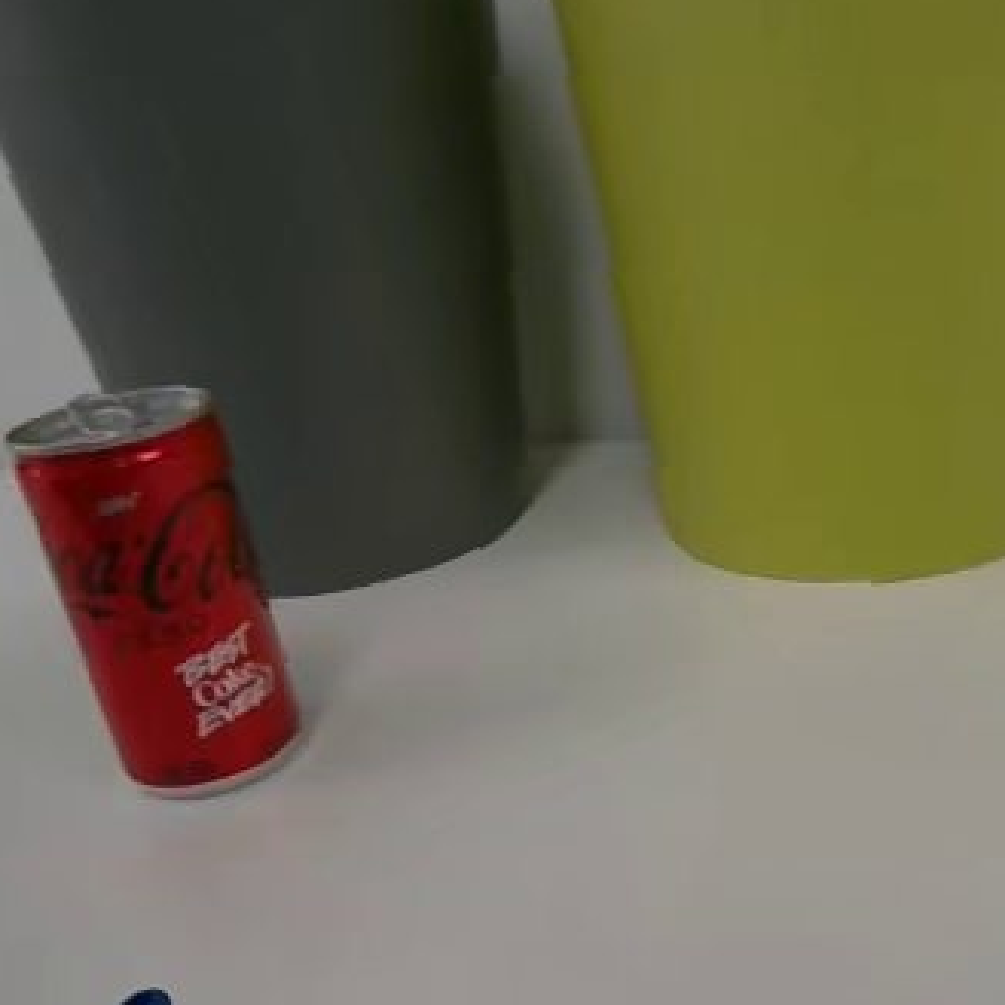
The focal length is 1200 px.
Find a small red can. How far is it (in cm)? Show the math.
Position in the image: (160, 594)
Edges: (98, 398), (237, 780)
Span in the image = sqrt((237 - 98)^2 + (780 - 398)^2) = 407 px
True span ≈ 11.1 cm
Distance from the camera = focal length * true span / span in the image = 1200 * 11.1 / 407 = 32.7 cm
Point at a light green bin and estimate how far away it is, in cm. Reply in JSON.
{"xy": [853, 154], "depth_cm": 33.9}
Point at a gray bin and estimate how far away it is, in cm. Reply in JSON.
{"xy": [267, 230], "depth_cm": 39.4}
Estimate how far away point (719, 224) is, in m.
0.362
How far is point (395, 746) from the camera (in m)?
0.353
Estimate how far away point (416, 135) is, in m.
0.403
